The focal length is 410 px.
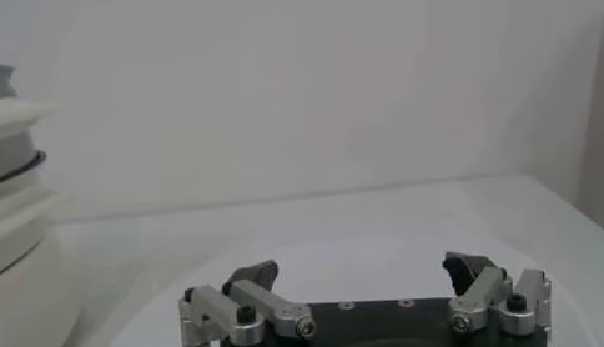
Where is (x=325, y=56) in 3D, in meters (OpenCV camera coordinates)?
(0.032, -0.155, 0.545)

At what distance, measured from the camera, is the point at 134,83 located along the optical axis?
0.593 m

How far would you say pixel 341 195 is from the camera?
0.600 meters

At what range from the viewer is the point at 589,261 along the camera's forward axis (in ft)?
1.113

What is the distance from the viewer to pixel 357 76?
547mm

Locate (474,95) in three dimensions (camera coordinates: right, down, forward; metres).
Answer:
(0.232, -0.105, 0.531)

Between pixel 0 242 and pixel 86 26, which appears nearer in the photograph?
pixel 0 242

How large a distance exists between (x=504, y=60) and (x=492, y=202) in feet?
0.613

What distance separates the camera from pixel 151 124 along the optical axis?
611mm

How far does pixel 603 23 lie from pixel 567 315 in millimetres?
413

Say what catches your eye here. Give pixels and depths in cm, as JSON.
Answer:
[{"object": "plate", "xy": [337, 260], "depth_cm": 38.6}]

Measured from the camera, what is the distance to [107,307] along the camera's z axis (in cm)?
40.8

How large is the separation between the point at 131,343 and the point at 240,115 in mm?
353

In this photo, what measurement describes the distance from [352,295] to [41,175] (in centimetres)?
53.3

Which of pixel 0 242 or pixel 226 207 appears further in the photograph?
pixel 226 207

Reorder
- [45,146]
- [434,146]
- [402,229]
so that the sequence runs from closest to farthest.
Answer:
[402,229] → [434,146] → [45,146]

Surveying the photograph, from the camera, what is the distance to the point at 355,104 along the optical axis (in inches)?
22.05

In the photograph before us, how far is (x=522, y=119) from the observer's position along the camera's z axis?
0.531 m
